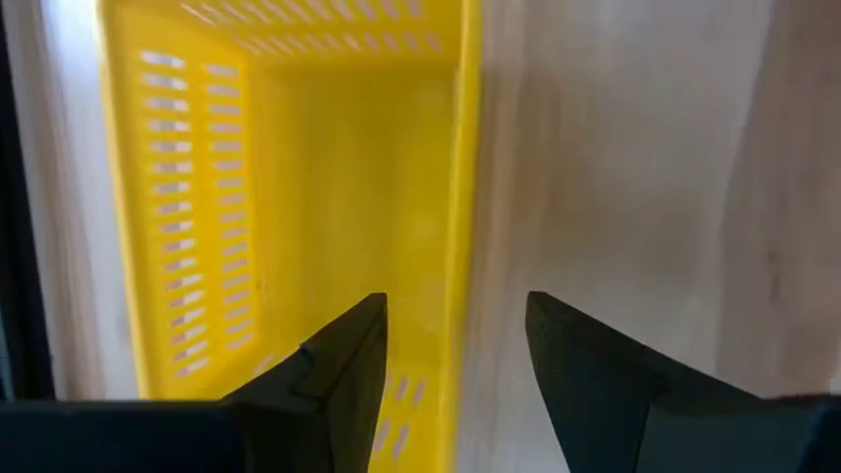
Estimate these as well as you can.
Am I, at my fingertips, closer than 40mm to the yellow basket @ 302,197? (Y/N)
N
